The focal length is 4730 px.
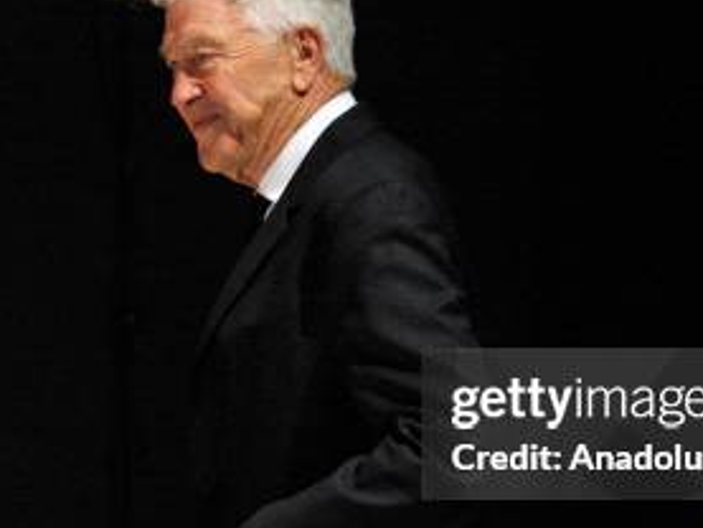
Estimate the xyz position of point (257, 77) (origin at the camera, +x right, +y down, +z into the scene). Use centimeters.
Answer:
(-13, -26, 660)

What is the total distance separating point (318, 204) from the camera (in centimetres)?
630

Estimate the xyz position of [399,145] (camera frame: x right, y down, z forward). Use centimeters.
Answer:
(7, -16, 645)

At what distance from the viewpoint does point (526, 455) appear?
338 inches

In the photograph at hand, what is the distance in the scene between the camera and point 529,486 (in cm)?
868

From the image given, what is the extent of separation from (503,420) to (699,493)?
0.85m

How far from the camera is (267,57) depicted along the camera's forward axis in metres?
6.60

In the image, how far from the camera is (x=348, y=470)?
6029 mm

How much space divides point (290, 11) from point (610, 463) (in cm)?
245

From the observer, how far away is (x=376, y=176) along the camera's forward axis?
6.26 metres

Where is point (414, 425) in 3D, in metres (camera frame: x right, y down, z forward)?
(0.08, 0.20, 5.98)

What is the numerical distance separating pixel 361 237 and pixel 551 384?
9.19ft

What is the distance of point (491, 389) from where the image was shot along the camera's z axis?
7.65 m

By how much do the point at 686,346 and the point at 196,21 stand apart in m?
2.47

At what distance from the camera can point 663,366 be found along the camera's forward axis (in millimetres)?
8932

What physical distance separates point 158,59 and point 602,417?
1115 millimetres

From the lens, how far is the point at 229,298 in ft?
21.0
